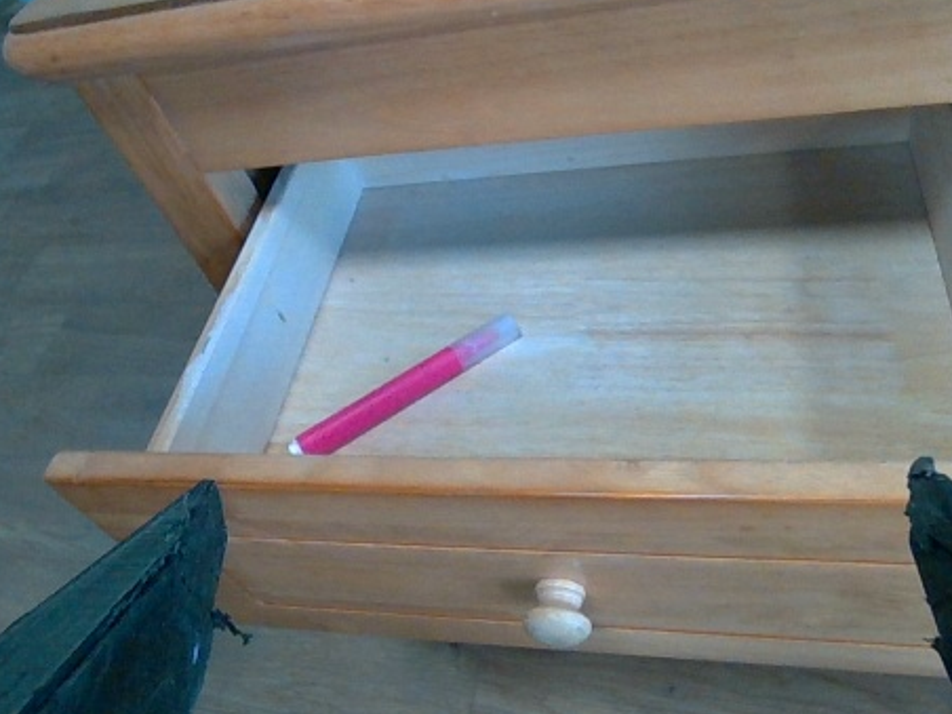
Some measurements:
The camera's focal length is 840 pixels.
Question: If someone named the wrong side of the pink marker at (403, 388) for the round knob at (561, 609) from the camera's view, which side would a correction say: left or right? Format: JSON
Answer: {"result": "right"}

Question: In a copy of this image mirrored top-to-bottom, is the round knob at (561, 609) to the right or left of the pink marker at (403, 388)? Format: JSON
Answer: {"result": "right"}

